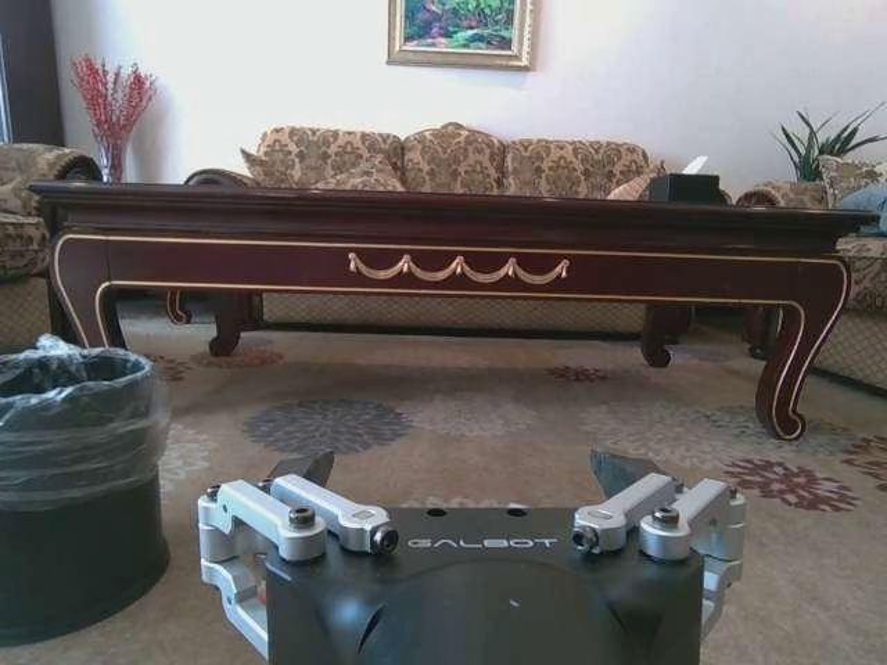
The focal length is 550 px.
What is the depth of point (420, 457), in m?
1.068
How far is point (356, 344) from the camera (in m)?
2.144
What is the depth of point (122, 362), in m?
0.706
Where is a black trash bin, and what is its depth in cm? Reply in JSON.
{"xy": [85, 412], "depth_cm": 55.3}
